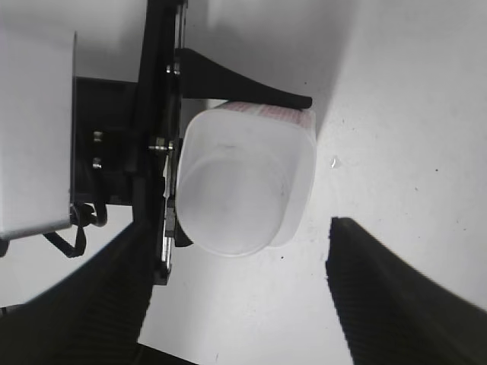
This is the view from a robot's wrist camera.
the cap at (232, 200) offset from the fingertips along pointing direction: 1.3 centimetres.
